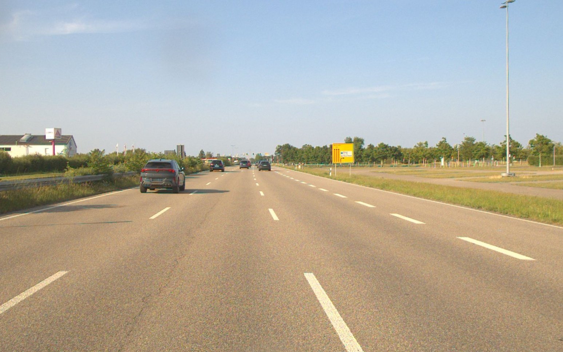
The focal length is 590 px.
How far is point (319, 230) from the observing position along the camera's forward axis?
13811 mm

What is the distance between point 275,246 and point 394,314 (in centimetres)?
504

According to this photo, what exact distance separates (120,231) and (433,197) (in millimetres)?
17524

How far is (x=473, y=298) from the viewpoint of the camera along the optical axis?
682 cm

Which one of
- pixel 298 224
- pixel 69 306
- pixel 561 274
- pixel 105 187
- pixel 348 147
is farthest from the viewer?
pixel 348 147

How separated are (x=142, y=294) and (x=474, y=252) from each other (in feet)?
20.6

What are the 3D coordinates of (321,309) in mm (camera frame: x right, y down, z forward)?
(424, 1343, 6214)

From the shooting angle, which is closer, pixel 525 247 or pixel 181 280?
pixel 181 280

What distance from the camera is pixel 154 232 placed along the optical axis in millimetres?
12797

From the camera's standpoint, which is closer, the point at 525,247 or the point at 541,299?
the point at 541,299

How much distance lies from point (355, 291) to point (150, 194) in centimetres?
2185

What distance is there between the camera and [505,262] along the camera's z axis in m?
9.41

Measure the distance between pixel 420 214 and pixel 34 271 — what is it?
41.9 ft

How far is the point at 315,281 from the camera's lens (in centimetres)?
772

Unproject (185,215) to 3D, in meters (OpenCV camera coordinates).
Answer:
(-2.78, 1.09, 16.95)

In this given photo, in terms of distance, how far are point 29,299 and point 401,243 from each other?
714 centimetres

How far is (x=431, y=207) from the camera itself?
21802 millimetres

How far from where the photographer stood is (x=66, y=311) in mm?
6147

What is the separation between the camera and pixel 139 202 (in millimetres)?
22551

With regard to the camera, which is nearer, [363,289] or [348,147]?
[363,289]

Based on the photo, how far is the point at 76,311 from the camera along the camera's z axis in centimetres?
612

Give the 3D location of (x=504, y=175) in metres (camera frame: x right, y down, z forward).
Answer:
(25.52, -0.04, 66.95)

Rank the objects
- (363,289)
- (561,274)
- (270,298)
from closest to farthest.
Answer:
(270,298) < (363,289) < (561,274)
